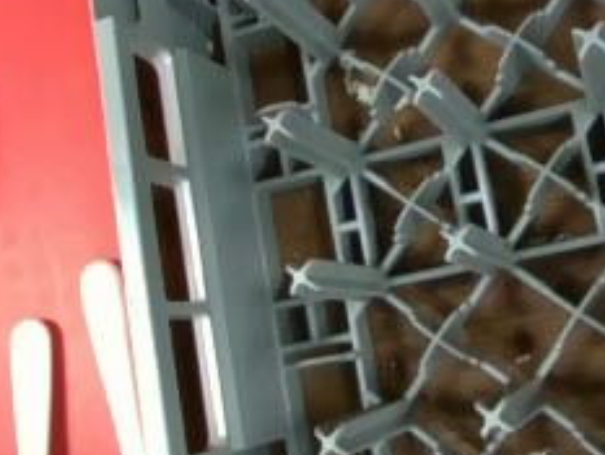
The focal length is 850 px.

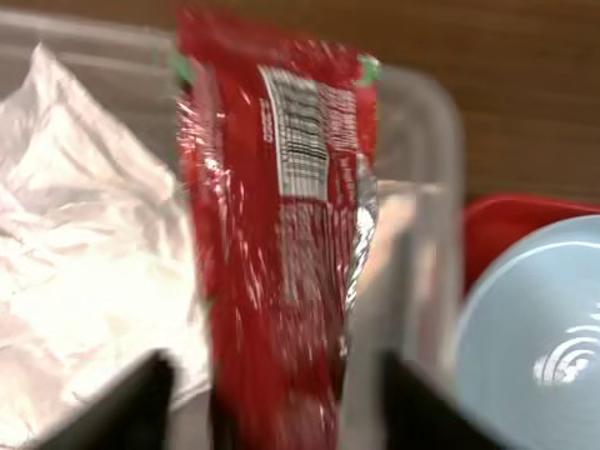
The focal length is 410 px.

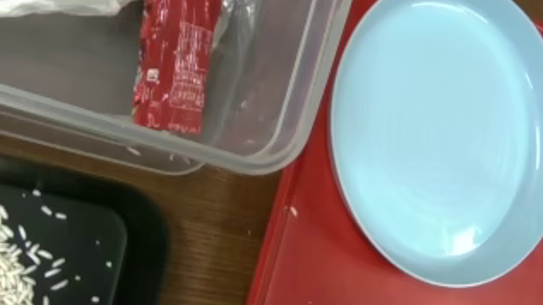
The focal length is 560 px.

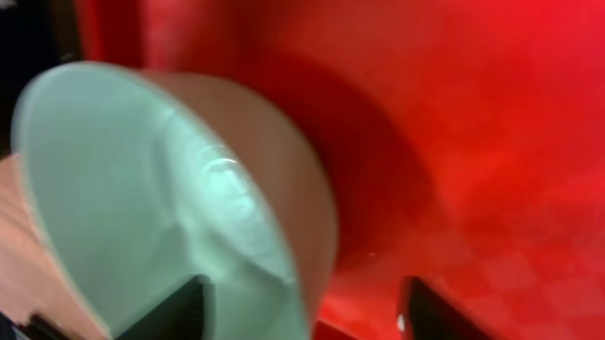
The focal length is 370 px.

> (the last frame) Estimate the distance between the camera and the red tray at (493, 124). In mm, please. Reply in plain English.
94mm or so.
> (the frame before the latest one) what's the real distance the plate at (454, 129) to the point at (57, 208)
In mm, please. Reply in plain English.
Looks like 231mm.
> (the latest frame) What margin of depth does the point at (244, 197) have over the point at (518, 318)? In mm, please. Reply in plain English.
34mm more distance.
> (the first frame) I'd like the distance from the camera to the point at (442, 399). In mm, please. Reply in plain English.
The point at (442, 399) sits about 337mm away.
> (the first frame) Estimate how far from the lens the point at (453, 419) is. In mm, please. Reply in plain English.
Roughly 335mm.
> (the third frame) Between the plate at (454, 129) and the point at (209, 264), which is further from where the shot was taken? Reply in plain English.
The plate at (454, 129) is further away.
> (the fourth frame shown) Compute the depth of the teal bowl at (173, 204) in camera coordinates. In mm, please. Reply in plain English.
Estimated at 166mm.
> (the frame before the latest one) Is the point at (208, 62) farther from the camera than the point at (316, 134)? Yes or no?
No
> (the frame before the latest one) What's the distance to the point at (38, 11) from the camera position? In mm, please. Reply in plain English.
Roughly 229mm from the viewpoint.
